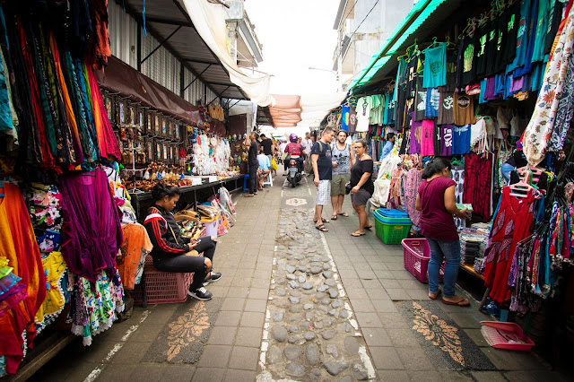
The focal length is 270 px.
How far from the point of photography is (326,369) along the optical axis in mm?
2324

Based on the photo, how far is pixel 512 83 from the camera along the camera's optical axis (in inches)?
130

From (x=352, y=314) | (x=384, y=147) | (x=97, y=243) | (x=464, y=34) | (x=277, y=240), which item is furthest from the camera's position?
(x=384, y=147)

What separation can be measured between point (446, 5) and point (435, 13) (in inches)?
8.9

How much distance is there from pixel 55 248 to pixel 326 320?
2591mm

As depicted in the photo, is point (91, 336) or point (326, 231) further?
point (326, 231)

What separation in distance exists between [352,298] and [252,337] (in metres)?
1.38

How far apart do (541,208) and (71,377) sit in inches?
166

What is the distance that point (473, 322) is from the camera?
2.94 metres

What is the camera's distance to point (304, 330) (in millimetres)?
2834

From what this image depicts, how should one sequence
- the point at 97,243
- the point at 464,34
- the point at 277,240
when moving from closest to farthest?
1. the point at 97,243
2. the point at 464,34
3. the point at 277,240

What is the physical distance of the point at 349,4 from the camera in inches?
741

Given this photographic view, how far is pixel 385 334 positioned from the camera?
274 cm

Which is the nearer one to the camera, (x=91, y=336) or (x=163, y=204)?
(x=91, y=336)

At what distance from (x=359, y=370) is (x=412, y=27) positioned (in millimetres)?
5020

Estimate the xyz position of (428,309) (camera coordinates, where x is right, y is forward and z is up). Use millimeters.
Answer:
(1642, 3164, -1381)

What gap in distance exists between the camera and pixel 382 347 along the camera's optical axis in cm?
256

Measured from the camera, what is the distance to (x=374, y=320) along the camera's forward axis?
2959 millimetres

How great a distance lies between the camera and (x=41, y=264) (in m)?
1.93

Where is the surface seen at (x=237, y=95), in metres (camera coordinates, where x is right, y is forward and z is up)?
(-1.91, 10.47, 3.67)

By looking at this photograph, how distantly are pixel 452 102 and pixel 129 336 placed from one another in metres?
5.54

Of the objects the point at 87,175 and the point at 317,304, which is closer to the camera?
the point at 87,175

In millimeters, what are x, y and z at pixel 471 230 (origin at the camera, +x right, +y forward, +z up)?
(2572, 3799, -557)
